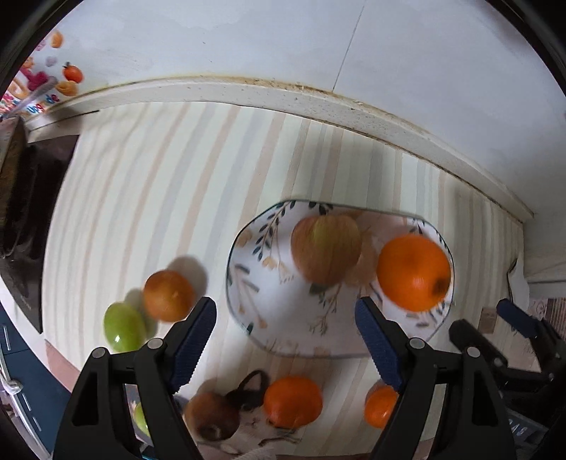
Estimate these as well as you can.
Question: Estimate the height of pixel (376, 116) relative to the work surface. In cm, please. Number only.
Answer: 4.2

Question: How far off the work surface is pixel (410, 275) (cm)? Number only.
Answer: 7.4

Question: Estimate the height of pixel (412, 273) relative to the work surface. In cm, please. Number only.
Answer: 7.6

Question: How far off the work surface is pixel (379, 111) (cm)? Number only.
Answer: 4.3

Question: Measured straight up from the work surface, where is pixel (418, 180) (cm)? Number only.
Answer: 0.0

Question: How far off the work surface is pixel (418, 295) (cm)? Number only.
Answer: 7.6

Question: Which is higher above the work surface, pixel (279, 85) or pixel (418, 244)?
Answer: pixel (418, 244)

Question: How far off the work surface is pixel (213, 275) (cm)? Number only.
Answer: 0.0

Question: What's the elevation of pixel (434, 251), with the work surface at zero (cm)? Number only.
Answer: 7.7

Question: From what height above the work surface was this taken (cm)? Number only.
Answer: 23.6

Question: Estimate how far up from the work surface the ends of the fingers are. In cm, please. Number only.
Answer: 10.3

